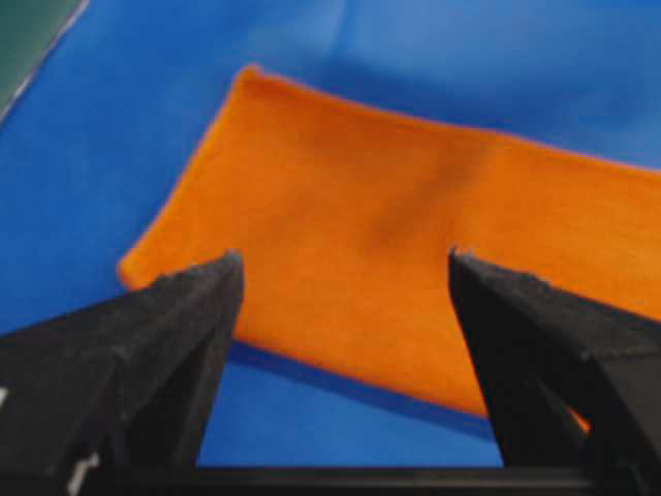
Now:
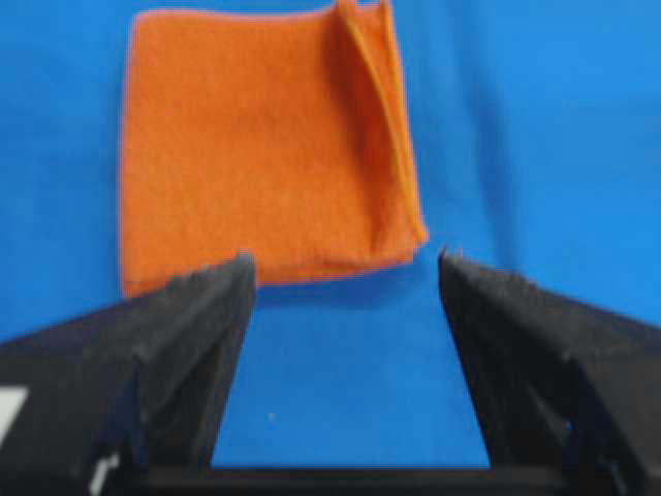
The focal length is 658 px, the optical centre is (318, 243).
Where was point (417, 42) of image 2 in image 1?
out of view
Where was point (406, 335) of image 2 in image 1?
out of view
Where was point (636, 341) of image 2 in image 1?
on the gripper
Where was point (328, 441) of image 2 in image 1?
out of view
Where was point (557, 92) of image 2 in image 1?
out of view
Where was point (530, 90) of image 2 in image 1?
out of view
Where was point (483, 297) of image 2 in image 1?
on the gripper
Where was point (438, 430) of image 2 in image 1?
out of view
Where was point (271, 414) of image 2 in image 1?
out of view
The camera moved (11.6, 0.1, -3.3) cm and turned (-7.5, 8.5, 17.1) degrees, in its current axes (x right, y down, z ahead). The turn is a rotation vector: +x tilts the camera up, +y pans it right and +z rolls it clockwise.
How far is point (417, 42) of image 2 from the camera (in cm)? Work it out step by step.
Match in image 1: out of view, so can't triangulate
Depth ≈ 35.3 cm
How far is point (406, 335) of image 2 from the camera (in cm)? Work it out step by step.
Match in image 1: out of view, so can't triangulate
Depth ≈ 29.7 cm
